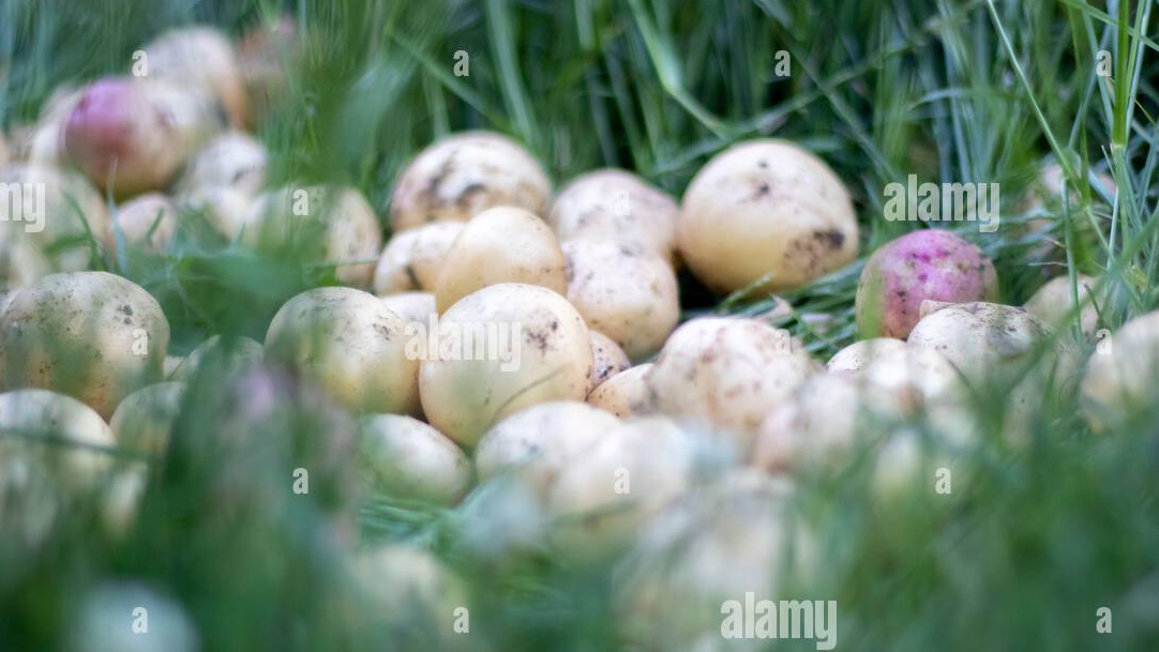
> How wide is the potato at pixel (767, 218), for grasping purposes?
[A] 4.0 centimetres
[B] 6.4 centimetres
[C] 2.6 centimetres
B
> How far back from the lens is the potato at pixel (767, 218)?
[A] 81.8 centimetres
[B] 43.9 centimetres
A
